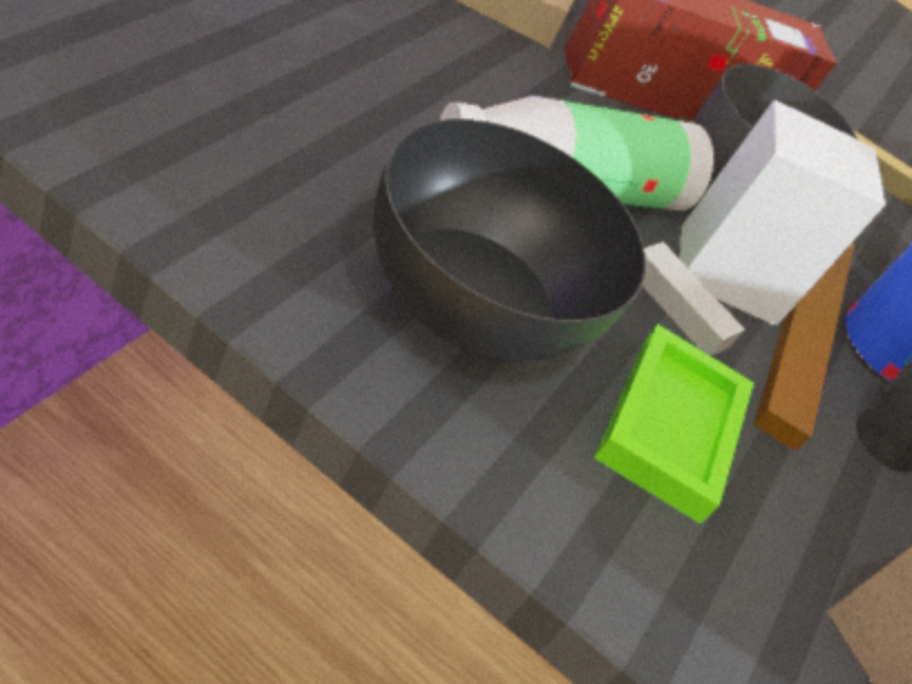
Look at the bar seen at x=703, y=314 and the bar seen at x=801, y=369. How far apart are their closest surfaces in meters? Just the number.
0.024
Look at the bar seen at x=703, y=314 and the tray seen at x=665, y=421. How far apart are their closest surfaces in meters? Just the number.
0.018
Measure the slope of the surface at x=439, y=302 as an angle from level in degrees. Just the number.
81
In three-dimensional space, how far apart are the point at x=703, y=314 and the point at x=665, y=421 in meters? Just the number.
0.078
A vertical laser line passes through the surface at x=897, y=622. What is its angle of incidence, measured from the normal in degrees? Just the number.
90
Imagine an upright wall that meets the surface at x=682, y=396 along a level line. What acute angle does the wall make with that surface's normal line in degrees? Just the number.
0
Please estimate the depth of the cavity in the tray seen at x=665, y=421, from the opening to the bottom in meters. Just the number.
0.008
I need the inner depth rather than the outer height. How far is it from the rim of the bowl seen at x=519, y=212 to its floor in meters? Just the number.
0.050
